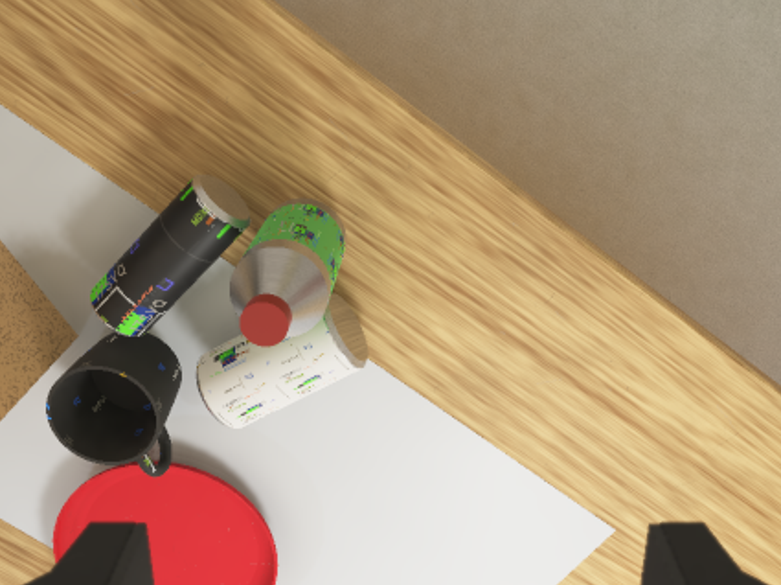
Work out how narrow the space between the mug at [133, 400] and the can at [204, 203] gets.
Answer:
about 11 millimetres
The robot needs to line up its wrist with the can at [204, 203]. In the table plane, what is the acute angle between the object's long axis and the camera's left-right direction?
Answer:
about 46°
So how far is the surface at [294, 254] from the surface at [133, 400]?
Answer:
about 262 millimetres
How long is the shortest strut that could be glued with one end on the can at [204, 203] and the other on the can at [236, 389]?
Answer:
about 43 millimetres
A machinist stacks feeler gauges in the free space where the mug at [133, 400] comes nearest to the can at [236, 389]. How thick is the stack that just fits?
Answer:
about 27 millimetres
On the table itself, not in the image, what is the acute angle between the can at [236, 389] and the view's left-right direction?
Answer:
about 30°
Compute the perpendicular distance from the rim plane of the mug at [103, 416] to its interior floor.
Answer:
about 67 millimetres
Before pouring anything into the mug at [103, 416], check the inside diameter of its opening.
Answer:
about 81 millimetres
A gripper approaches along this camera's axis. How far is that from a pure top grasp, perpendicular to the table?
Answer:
about 24°
